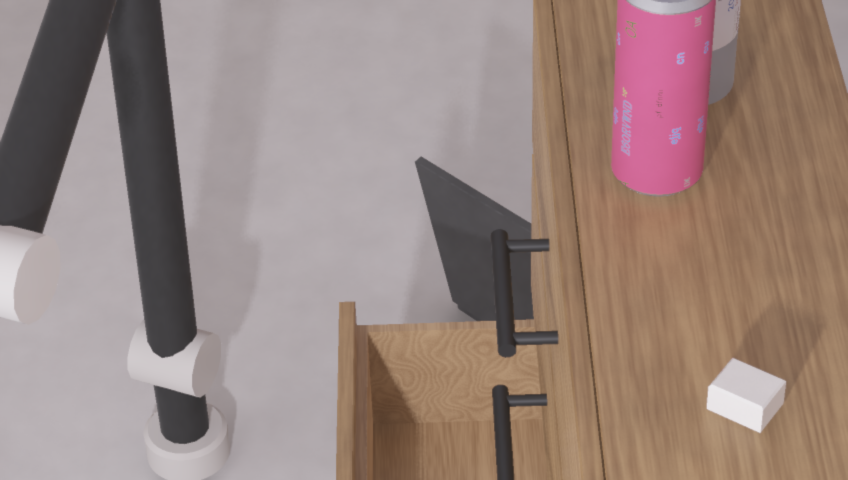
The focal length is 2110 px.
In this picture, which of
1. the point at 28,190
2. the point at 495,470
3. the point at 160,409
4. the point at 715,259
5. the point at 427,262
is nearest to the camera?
the point at 715,259

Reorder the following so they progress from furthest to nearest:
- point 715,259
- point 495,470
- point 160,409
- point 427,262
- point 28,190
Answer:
1. point 427,262
2. point 160,409
3. point 495,470
4. point 28,190
5. point 715,259

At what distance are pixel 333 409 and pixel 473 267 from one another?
0.572 ft

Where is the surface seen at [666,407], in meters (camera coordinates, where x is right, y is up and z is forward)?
(0.124, -0.086, 1.084)

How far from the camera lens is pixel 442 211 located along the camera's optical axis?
1.819 metres

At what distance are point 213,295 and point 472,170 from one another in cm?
30.0

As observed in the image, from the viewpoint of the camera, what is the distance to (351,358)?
1.515 metres

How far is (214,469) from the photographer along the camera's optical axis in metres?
1.787

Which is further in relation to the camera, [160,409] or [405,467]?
[160,409]

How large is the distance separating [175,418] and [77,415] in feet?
0.452

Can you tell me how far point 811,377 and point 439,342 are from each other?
51.6 centimetres

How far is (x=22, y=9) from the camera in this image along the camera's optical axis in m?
2.326

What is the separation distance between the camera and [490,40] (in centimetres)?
225.7

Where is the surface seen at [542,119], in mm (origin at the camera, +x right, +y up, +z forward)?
(74, 75, 1319)

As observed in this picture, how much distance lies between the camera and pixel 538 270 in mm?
1433

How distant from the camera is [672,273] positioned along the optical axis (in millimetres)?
1161

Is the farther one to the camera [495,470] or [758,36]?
[495,470]

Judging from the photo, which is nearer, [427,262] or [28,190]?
[28,190]

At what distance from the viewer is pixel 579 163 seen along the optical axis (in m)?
1.235

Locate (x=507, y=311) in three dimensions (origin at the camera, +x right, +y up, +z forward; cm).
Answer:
(4.9, -4.2, 123.7)

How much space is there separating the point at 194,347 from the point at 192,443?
10.9 cm

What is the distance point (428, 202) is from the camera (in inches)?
71.98

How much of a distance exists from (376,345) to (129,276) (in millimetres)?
478
